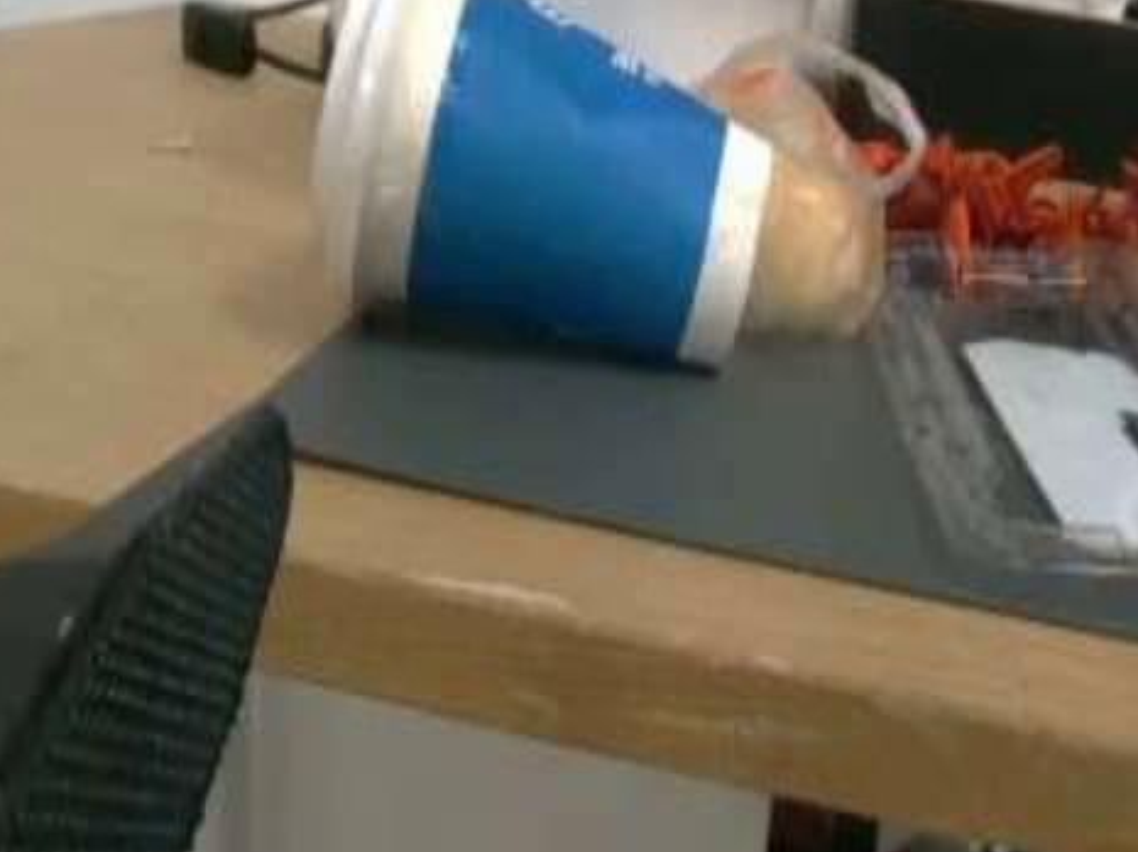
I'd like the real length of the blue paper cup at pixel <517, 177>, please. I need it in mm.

approx. 123mm

